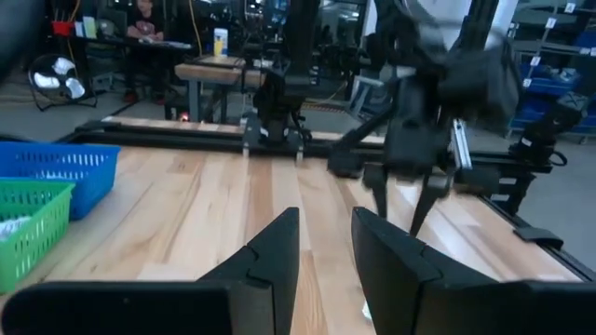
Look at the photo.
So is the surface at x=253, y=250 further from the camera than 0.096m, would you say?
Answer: no
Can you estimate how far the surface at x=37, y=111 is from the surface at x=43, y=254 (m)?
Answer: 3.921m
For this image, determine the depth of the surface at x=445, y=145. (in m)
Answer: 0.299m
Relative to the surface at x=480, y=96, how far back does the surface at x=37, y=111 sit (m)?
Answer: 2.919m
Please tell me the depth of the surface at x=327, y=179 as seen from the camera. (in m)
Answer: 0.530m
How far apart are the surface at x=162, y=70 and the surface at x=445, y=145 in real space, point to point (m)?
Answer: 3.811m
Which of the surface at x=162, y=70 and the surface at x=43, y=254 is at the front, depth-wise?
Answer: the surface at x=43, y=254
